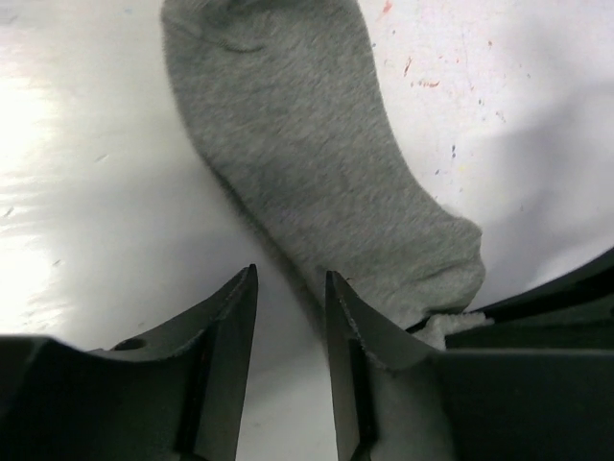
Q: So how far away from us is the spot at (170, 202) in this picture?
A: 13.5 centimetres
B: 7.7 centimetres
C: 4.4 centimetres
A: A
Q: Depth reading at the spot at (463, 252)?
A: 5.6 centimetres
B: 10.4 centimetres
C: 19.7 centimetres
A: C
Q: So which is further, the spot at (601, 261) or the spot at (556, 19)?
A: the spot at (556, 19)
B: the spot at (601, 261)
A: A
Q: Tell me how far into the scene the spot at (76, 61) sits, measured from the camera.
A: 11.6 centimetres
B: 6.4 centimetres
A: A
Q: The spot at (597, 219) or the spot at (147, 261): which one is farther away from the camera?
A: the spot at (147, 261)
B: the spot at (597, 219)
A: B
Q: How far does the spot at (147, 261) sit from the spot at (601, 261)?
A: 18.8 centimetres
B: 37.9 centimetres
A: A
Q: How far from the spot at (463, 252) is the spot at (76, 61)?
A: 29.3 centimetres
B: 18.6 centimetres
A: B
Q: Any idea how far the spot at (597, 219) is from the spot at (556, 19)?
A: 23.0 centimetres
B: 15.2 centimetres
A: B
